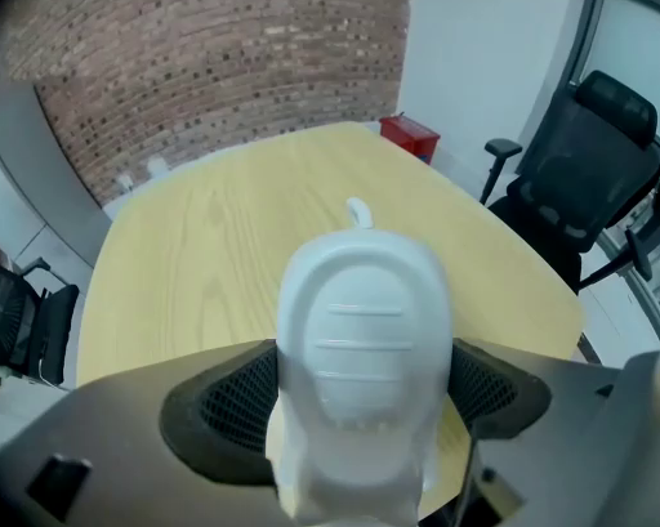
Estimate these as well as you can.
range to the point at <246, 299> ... 18.5 centimeters
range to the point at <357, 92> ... 116.0 centimeters
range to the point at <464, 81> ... 69.9 centimeters
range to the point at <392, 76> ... 109.6 centimeters
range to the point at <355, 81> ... 108.6 centimeters
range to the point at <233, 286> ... 19.4 centimeters
